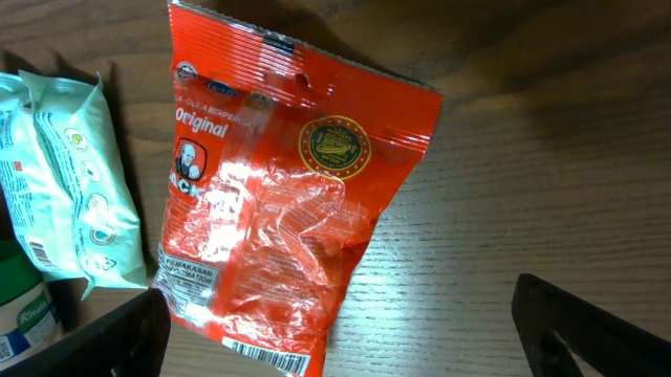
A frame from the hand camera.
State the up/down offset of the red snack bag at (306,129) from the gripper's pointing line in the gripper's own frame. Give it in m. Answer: To bring the jaws onto the red snack bag at (306,129) vertically in the wrist view, the gripper should travel 0.036 m up.
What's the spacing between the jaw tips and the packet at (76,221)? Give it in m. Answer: The packet at (76,221) lies roughly 0.173 m from the fingertips.
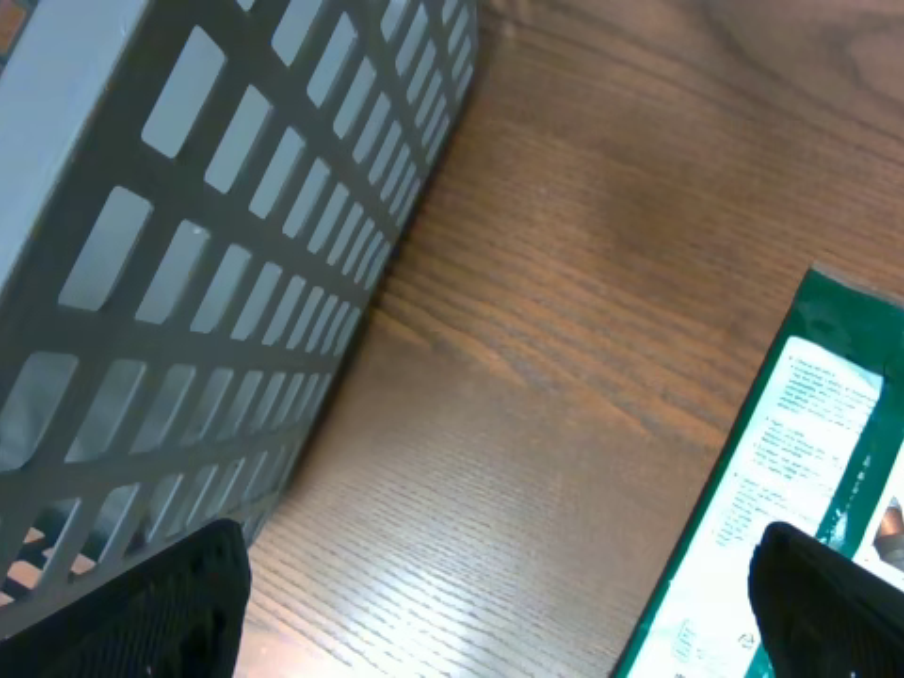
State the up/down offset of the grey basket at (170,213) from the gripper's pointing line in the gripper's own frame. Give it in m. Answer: To bring the jaws onto the grey basket at (170,213) vertically in the wrist view, the gripper should travel 0.038 m up.
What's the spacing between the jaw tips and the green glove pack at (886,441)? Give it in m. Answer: The green glove pack at (886,441) lies roughly 0.293 m from the fingertips.
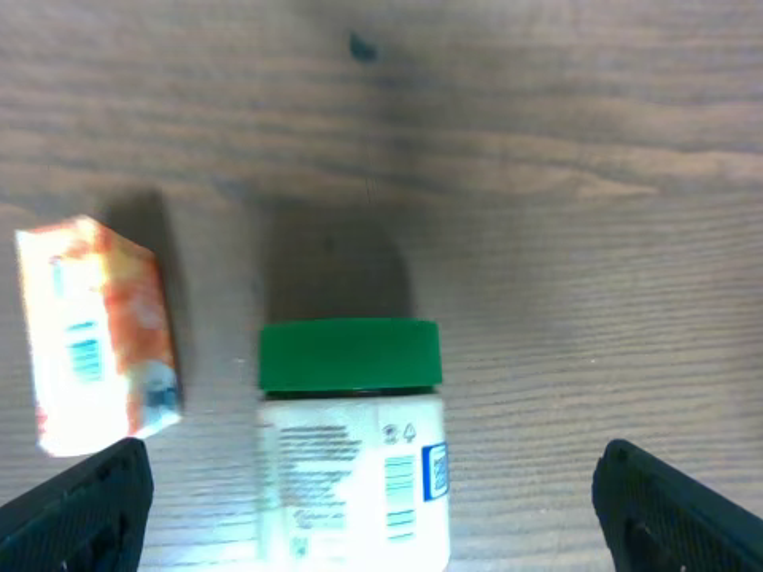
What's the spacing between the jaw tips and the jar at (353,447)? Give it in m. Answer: The jar at (353,447) lies roughly 0.060 m from the fingertips.
